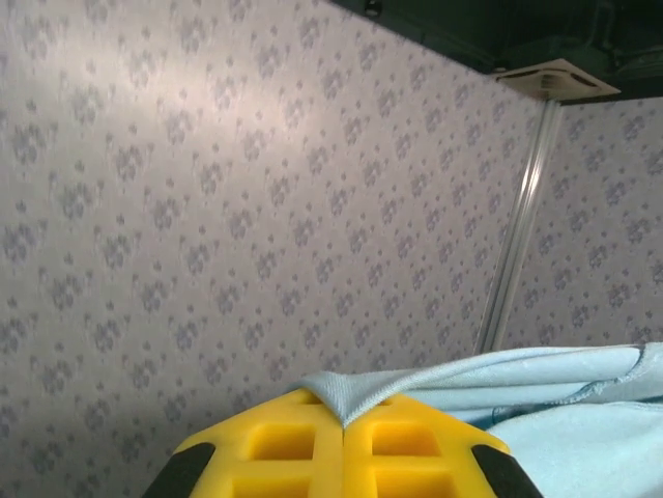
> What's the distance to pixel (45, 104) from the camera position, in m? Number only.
0.512
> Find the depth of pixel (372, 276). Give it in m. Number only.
0.818
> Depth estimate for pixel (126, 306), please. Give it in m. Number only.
0.611
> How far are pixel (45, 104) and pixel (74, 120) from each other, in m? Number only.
0.035
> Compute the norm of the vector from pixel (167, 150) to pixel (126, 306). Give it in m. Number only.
0.241
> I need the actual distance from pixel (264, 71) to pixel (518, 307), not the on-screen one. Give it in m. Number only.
0.765
